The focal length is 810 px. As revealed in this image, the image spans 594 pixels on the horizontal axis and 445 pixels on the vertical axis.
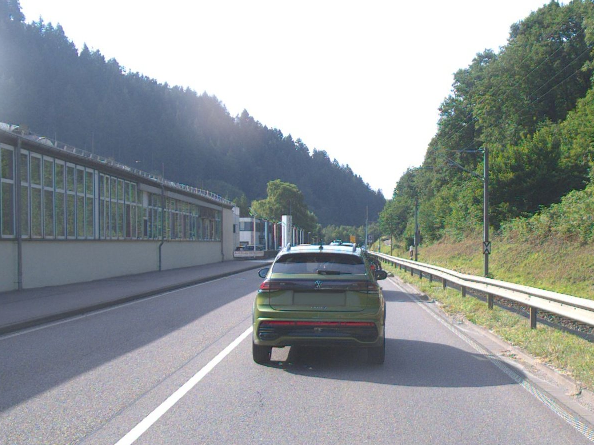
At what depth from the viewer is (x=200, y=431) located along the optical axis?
261 inches

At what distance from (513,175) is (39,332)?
61927mm

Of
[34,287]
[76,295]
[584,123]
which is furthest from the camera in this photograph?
[584,123]

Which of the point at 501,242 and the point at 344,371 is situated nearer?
the point at 344,371

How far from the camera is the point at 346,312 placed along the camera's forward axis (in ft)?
31.1

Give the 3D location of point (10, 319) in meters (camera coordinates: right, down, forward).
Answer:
(-5.29, 1.72, 15.39)

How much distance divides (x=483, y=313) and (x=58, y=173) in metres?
15.2

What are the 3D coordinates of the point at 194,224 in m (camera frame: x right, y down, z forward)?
(-6.17, 0.14, 49.42)

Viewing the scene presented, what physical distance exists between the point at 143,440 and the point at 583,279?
33.4m

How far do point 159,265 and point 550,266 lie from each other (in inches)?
855

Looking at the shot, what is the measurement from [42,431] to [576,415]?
466cm

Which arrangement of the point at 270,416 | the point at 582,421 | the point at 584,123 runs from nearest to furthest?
the point at 582,421
the point at 270,416
the point at 584,123

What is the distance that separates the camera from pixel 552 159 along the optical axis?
71757 millimetres

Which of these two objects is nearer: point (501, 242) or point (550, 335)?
point (550, 335)

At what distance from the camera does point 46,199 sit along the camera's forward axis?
81.5 feet

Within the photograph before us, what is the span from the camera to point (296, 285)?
31.5ft

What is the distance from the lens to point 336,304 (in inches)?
376

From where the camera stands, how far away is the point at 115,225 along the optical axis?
32.6 m

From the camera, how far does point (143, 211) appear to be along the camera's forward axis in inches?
1443

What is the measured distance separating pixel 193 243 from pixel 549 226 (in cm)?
2521

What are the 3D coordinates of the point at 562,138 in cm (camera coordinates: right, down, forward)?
(2521, -765, 7503)

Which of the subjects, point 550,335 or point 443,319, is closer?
point 550,335

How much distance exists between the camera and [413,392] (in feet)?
28.1
